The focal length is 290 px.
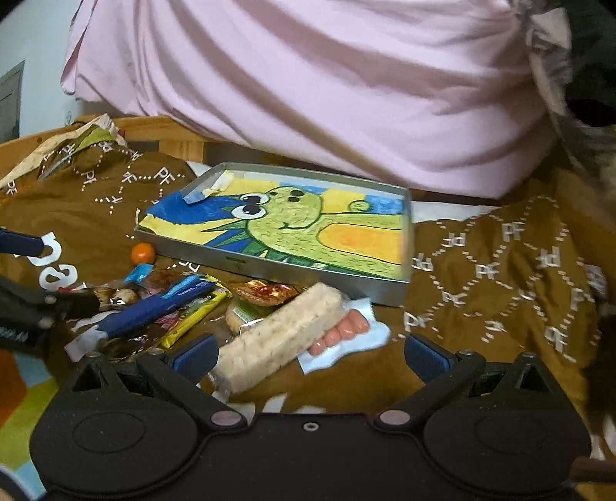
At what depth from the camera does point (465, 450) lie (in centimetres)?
4.2

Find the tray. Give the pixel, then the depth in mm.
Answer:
(303, 273), 291 mm

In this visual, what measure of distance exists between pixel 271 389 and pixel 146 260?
0.764ft

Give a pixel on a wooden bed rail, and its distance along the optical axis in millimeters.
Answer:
(169, 133), 513 millimeters

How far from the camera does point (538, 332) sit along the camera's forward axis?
0.227 meters

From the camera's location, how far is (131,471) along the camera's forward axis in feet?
0.109

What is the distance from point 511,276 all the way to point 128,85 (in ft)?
2.807

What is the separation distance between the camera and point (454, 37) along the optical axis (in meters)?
0.372

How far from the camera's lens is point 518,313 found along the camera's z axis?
0.852 feet

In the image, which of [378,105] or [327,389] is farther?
[378,105]

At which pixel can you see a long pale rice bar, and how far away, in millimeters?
(280, 331), 223 millimeters

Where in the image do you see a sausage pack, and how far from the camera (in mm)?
[342, 335], 257 mm

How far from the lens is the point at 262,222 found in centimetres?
40.9

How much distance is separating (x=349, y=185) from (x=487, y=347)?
346 millimetres

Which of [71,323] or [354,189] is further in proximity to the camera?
[354,189]

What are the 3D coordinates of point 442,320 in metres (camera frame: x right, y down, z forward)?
(0.137, 0.058, 0.277)

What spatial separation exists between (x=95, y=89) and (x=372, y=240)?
2.394ft

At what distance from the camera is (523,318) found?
24.8 cm

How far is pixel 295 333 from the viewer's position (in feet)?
0.735

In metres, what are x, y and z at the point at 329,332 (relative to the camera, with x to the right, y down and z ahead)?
(0.016, 0.060, 0.258)

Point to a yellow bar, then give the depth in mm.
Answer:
(192, 315), 257 mm

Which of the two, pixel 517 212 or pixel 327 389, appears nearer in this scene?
pixel 327 389
